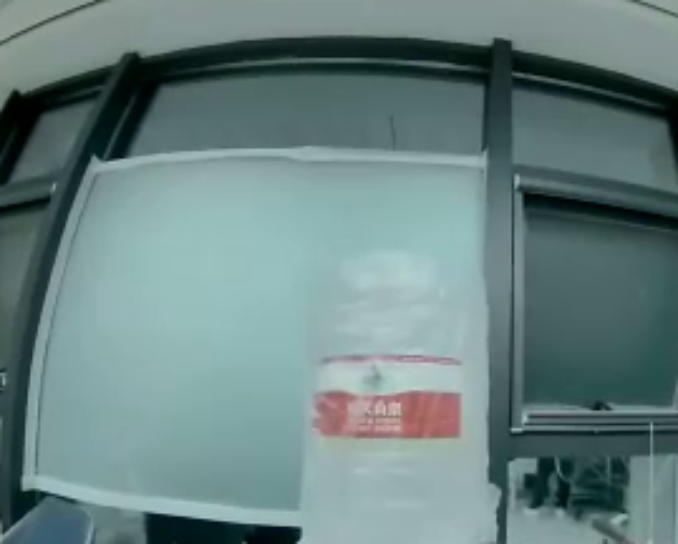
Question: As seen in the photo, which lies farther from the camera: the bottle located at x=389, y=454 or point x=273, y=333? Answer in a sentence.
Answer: Of the bottle located at x=389, y=454 and point x=273, y=333, the more distant from the viewpoint is point x=273, y=333.

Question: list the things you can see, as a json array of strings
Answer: ["bottle", "label", "pale panel", "windows", "window frames"]

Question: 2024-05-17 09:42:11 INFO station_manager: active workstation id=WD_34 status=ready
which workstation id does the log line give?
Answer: it's WD_34

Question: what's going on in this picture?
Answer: a clear plastic bottle with a label stands in front of a pale, light-framed panel, with dark-framed windows behind it.

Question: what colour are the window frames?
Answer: the window frames are dark grey, almost black.

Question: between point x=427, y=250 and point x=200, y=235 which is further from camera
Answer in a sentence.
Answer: Of point x=427, y=250 and point x=200, y=235, the camera is farther from point x=200, y=235.

